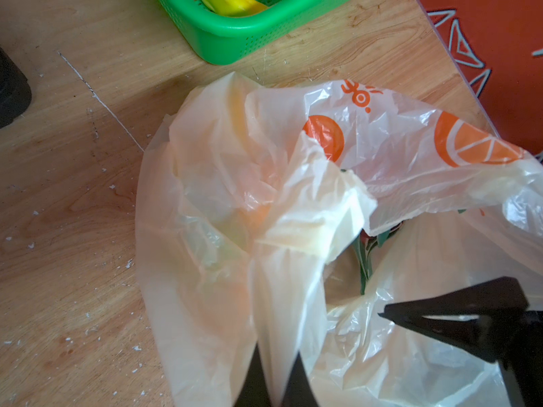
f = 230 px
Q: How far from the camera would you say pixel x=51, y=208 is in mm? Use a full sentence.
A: From the look of it, pixel x=51, y=208 is 220 mm from the camera.
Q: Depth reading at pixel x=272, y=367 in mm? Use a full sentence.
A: In this image, the depth of pixel x=272, y=367 is roughly 68 mm.
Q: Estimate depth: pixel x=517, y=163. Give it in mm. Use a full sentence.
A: Relative to the camera, pixel x=517, y=163 sits at a depth of 133 mm.
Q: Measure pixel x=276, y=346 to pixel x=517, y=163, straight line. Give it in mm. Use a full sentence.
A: The distance of pixel x=276, y=346 from pixel x=517, y=163 is about 170 mm.
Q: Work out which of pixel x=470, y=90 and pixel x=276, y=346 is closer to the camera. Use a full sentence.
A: Depth-wise, of pixel x=470, y=90 and pixel x=276, y=346, the nearer is pixel x=276, y=346.
